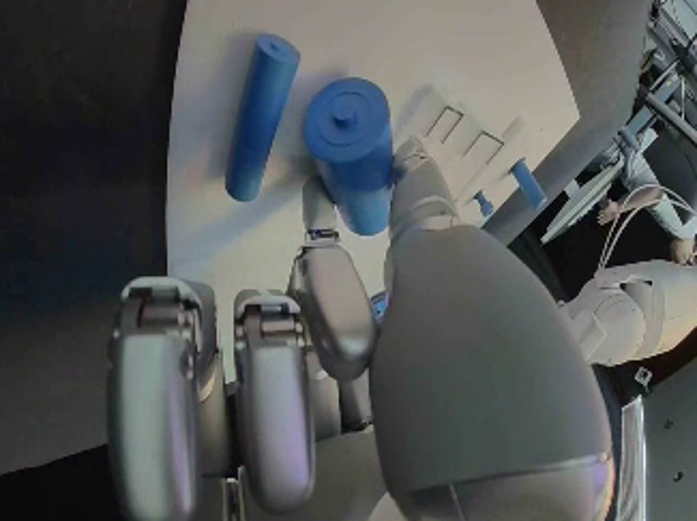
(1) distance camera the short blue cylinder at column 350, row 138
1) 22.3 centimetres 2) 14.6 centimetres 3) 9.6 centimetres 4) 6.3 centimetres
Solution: 3) 9.6 centimetres
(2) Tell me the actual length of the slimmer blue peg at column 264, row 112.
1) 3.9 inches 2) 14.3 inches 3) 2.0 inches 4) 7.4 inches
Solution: 3) 2.0 inches
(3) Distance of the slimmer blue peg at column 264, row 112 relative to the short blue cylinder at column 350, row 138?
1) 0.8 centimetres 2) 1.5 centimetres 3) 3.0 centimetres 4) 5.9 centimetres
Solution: 3) 3.0 centimetres
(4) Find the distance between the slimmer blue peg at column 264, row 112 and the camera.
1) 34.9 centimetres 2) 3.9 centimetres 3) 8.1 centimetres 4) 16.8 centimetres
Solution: 3) 8.1 centimetres
